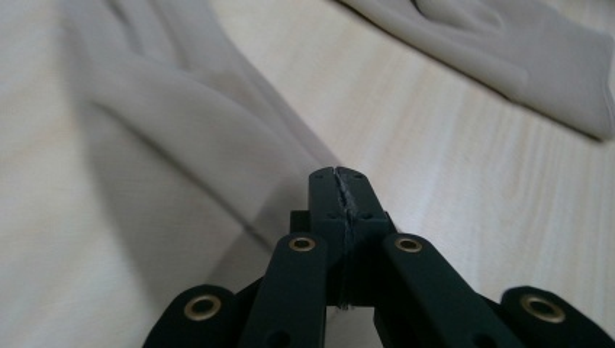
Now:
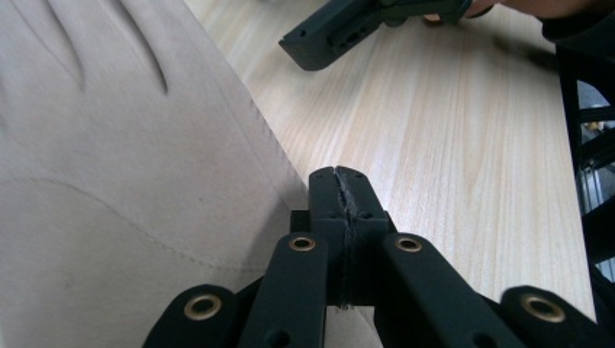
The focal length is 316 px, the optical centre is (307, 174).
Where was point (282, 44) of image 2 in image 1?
moved
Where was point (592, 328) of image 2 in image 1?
on the gripper
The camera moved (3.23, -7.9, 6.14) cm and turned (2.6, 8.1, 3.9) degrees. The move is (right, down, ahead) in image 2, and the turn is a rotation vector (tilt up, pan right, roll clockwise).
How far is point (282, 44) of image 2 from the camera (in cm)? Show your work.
In image 1: it moved, so can't triangulate
Depth by eye ≈ 13.6 cm
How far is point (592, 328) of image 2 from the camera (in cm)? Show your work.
In image 1: it moves with the camera, so can't triangulate
Depth by eye ≈ 5.1 cm
